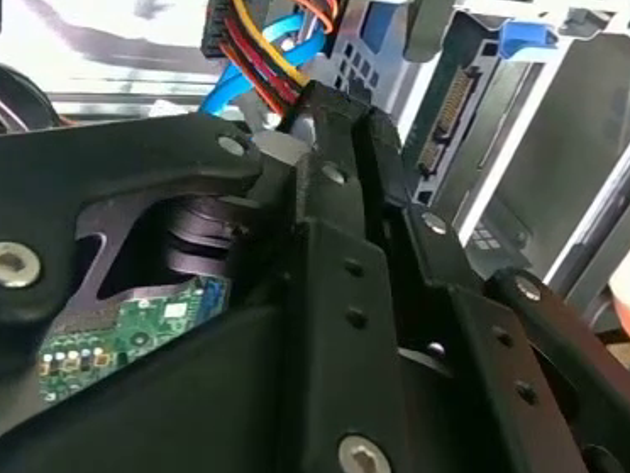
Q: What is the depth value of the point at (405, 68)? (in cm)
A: ~20.0 cm
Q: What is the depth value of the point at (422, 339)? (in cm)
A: ~10.8 cm
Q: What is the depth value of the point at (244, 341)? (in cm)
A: ~8.6 cm
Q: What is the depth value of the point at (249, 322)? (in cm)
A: ~8.9 cm
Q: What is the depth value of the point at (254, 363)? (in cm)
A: ~8.3 cm
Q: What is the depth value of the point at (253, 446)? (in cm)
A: ~7.3 cm
